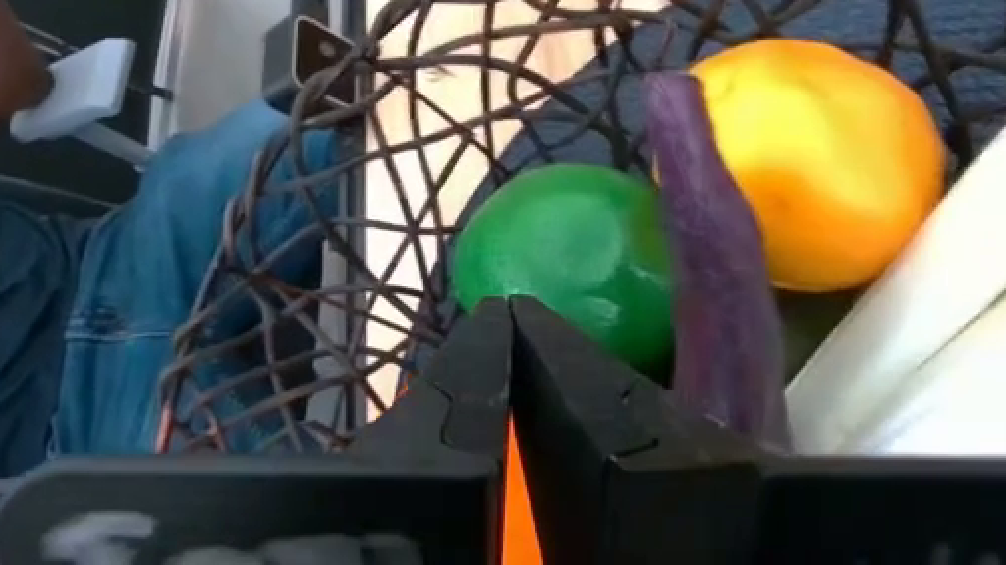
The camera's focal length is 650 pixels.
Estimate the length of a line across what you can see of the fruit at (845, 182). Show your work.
True span ≈ 5.5 cm
Endpoints: (788, 41), (881, 270)
Span in pixels = √((881 - 788)² + (270 - 41)²) = 247 px
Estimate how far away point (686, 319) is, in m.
0.115
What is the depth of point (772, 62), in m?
0.141
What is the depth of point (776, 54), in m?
0.144
